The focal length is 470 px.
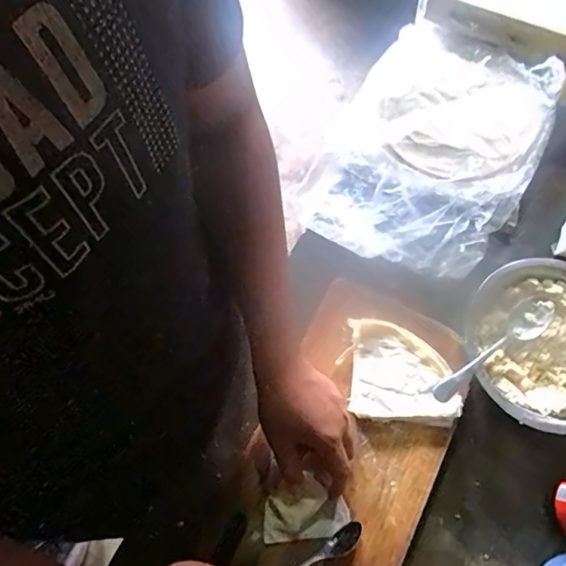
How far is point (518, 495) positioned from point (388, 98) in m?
0.496

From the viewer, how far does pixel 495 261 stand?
0.569m

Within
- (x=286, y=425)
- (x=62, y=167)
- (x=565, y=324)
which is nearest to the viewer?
(x=62, y=167)

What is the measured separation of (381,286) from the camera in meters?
0.556

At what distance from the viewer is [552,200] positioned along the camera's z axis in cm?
59.0

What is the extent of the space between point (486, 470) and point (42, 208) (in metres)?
0.485

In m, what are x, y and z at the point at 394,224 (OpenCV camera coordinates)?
(0.145, -0.075, 0.596)

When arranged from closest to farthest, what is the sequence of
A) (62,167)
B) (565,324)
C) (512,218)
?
(62,167) → (565,324) → (512,218)

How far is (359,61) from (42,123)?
1861 mm

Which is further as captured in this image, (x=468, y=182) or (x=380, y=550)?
(x=468, y=182)

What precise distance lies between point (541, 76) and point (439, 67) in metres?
0.135

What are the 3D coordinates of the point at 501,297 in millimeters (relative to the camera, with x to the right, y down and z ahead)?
(258, 17, 533)

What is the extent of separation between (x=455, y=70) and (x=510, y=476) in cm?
51.7

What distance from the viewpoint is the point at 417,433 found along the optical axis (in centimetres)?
49.1

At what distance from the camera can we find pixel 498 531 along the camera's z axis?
18.69 inches

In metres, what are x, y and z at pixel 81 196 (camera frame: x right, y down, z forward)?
(-0.089, -0.039, 0.223)

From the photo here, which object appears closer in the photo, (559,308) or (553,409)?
(553,409)

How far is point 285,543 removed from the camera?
1.564 ft

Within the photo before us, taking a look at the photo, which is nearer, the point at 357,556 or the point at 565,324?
the point at 357,556

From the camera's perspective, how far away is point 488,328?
0.515 metres

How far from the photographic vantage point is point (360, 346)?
52.3 cm

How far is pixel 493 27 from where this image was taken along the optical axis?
24.68 inches

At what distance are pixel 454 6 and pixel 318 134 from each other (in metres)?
1.155
